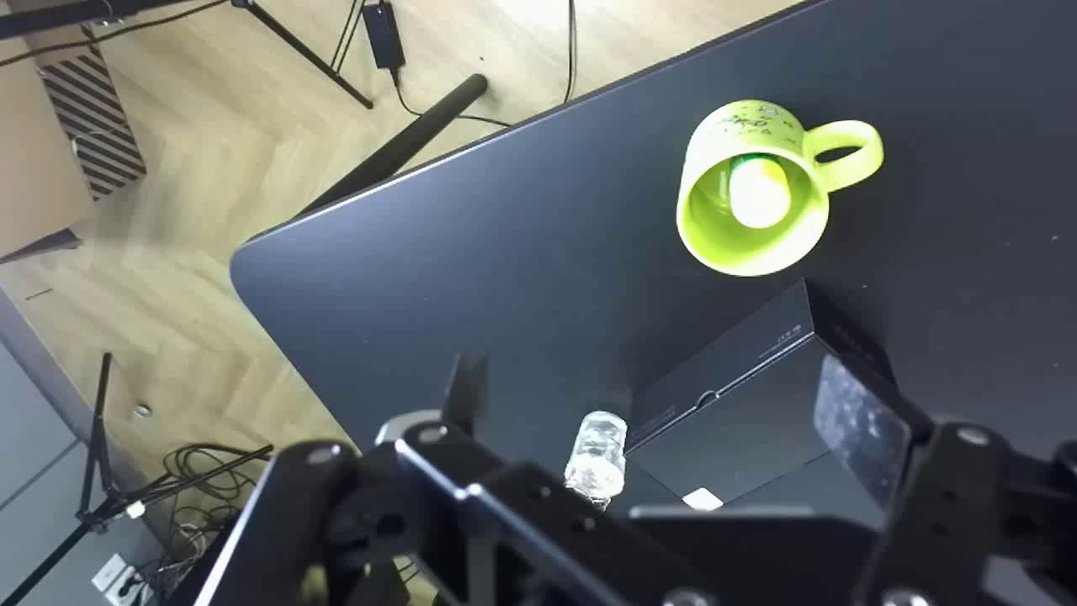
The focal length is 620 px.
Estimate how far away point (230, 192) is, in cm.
156.8
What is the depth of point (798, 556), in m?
0.088
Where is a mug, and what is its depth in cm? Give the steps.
Location: (745, 127)
Opposite edges: (759, 275), (793, 115)
Span in the image = √((793 - 759)² + (275 - 115)²) = 164 px
True span ≈ 10.8 cm
Distance from the camera = focal length · true span / span in the image = 620 · 10.8 / 164 = 40.8 cm
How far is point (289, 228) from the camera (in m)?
0.593
